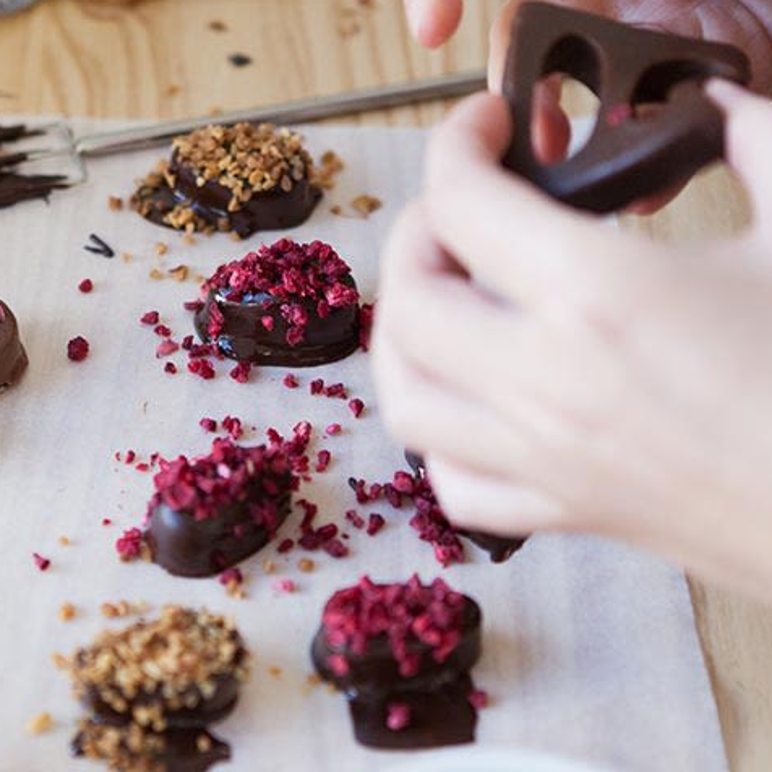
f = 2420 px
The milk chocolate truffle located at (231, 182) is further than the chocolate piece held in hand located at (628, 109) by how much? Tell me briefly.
About 120 millimeters further away.
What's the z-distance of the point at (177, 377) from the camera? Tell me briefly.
The point at (177, 377) sits about 590 millimeters away.
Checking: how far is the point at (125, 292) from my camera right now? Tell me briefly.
That's 610 millimeters.
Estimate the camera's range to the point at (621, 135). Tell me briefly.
I'd say 489 millimeters.
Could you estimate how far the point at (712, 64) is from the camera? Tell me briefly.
About 504 millimeters from the camera.
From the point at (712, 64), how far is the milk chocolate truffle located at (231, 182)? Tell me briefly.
It's about 154 millimeters.
